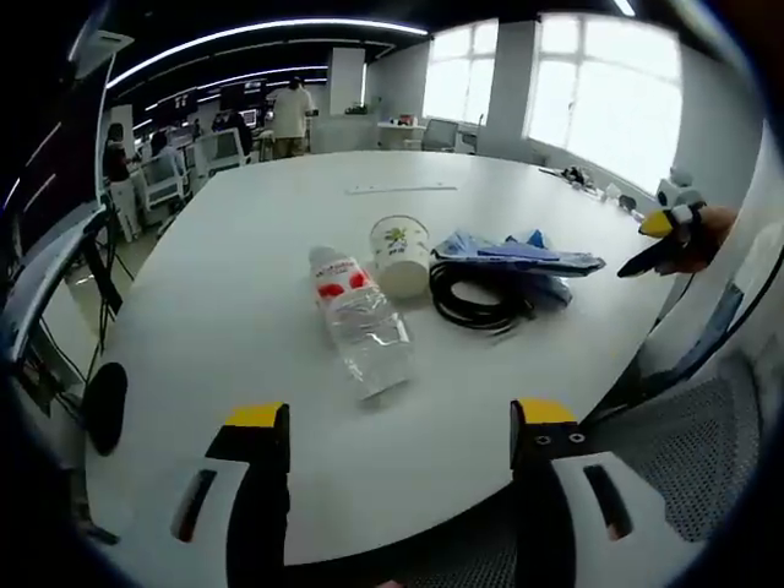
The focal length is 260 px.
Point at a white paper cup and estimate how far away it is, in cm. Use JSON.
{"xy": [398, 238], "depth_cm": 27.2}
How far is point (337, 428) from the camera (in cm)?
16.9
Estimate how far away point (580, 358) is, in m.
0.231
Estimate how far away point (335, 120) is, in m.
1.434
